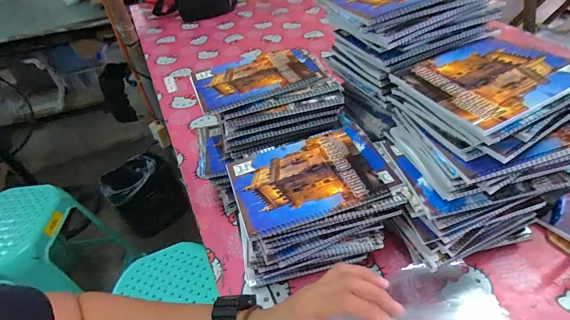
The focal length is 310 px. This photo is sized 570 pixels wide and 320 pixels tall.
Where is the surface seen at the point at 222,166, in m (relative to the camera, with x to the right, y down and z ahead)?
(-0.112, 0.011, 0.565)

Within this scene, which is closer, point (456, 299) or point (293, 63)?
point (456, 299)

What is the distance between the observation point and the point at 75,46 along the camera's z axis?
211.5 cm

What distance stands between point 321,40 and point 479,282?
0.97 m

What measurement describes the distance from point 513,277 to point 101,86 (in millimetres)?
2451

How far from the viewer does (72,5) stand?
227.0 cm

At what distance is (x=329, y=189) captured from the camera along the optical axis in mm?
432

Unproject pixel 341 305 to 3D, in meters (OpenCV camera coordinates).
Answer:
(0.048, 0.125, 0.268)

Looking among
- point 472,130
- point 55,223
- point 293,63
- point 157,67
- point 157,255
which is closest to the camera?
point 472,130

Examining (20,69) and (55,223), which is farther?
(20,69)

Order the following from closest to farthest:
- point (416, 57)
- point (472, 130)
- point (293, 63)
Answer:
point (472, 130), point (416, 57), point (293, 63)

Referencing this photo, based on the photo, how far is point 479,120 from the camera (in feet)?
1.09

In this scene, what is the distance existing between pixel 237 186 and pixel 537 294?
481 millimetres

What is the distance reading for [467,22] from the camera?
47.7cm

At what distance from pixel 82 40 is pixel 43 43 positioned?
0.28 meters

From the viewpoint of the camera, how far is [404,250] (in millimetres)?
555

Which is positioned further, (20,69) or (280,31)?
(20,69)

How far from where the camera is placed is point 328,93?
0.52 meters

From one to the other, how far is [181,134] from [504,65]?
70.9 cm

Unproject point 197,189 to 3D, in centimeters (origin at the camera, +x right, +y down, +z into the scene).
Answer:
(-19.5, 6.7, 70.4)

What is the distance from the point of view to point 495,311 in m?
0.47

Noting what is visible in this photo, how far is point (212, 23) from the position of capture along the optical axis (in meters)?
1.28

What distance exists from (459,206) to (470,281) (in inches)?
6.90
